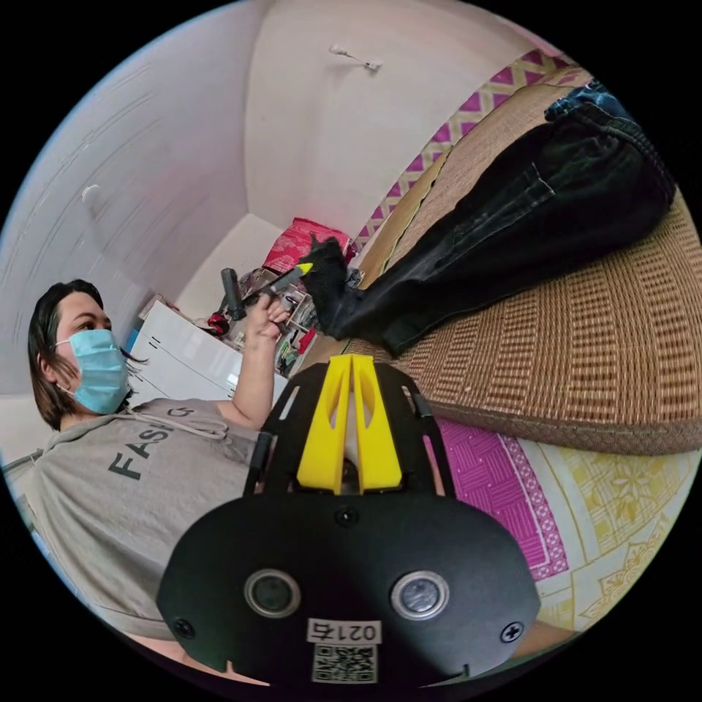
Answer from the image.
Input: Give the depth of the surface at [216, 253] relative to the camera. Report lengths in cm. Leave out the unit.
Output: 403.4
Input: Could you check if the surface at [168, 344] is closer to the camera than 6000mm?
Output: yep
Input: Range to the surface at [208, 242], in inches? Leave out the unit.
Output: 146.6
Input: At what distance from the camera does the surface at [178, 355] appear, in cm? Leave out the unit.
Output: 302.5
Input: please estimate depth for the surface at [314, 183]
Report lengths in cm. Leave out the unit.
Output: 296.5
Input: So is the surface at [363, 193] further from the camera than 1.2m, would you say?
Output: yep
